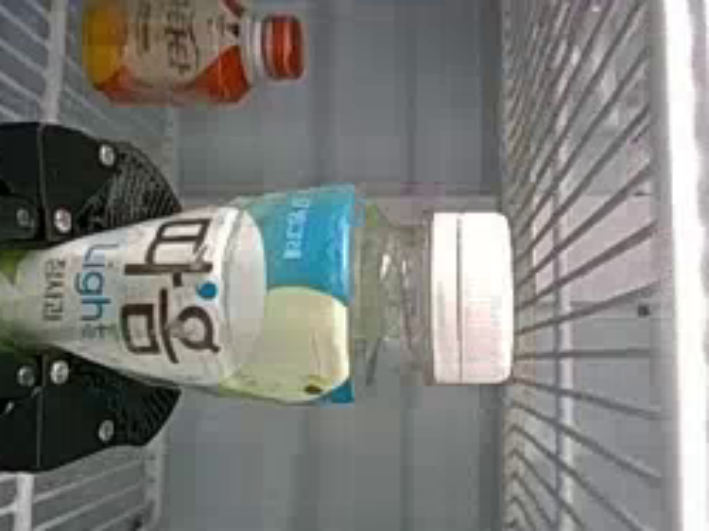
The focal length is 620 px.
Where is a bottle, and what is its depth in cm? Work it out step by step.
Location: (177, 49)
Edge pixels: (83, 49), (302, 49)
Apparent span = 302 - 83 = 219 px
Actual span ≈ 13.1 cm
Depth = focal length * actual span / apparent span = 620 * 13.1 / 219 = 37.1 cm
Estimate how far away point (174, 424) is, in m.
0.509
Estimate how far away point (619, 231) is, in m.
0.460
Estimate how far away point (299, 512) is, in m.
0.493
